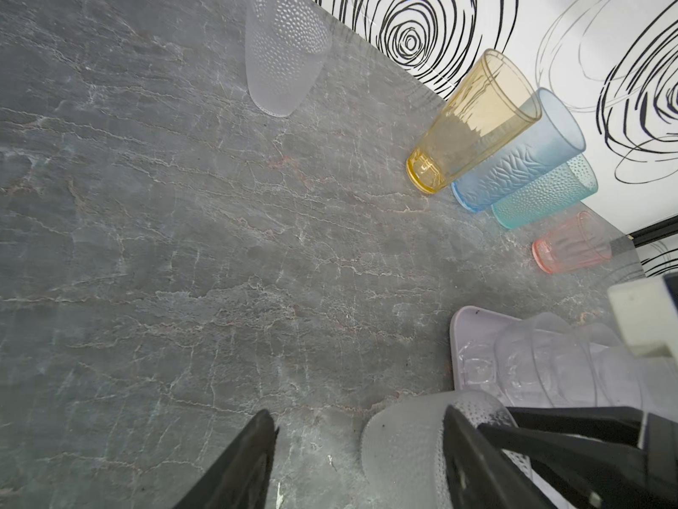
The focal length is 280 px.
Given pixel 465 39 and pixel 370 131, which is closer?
pixel 370 131

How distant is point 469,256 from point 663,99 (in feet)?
1.60

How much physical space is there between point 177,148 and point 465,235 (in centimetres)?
33.9

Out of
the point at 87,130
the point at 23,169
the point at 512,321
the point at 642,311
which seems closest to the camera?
the point at 642,311

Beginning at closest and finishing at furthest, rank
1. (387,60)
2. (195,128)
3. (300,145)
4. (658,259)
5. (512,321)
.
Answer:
(195,128) < (300,145) < (512,321) < (387,60) < (658,259)

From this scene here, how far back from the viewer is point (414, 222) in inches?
13.53

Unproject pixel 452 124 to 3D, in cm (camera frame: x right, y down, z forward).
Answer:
(12.3, -13.1, 30.0)

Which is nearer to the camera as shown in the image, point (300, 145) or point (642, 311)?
point (642, 311)

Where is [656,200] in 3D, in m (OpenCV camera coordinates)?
(0.746, -0.119, 0.614)

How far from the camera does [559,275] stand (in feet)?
1.47

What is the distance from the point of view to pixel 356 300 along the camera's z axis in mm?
268

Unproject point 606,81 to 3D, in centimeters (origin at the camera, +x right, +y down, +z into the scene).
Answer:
(46.6, -28.1, 46.5)

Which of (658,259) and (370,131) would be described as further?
(658,259)

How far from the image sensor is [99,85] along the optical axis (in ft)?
0.80

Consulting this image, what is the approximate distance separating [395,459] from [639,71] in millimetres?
675

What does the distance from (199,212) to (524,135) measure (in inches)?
13.26

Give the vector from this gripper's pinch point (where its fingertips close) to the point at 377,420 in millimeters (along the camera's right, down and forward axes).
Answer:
(24, 67, 123)

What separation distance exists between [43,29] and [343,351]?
1.100 feet

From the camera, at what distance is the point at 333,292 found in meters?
0.26

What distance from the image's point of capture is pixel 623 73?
1.478 feet

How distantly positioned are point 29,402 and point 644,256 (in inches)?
43.16

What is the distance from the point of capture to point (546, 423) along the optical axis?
16.7 centimetres

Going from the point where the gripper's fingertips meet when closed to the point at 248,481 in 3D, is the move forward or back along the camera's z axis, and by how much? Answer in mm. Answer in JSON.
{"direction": "back", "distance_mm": 18}

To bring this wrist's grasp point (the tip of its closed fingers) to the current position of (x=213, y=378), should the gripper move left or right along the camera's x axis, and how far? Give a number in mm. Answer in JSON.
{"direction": "left", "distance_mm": 91}

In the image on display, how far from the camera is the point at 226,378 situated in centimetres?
20.2

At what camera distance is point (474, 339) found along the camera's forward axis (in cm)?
31.1

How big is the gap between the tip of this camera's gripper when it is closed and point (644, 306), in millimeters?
133
